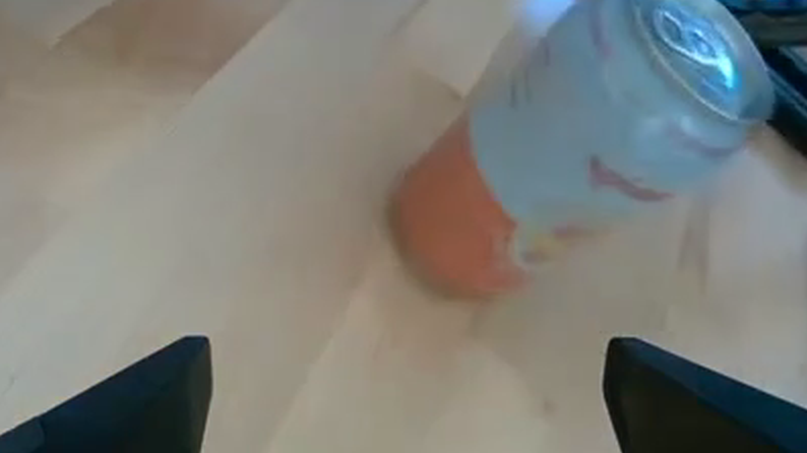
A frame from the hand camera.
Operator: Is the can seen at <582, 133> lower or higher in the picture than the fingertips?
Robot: higher
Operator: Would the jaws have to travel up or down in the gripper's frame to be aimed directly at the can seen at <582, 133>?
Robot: up
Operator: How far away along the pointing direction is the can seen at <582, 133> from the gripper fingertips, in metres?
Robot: 0.094
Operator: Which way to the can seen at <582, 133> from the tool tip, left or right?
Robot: right
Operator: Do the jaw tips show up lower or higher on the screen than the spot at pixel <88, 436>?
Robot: higher
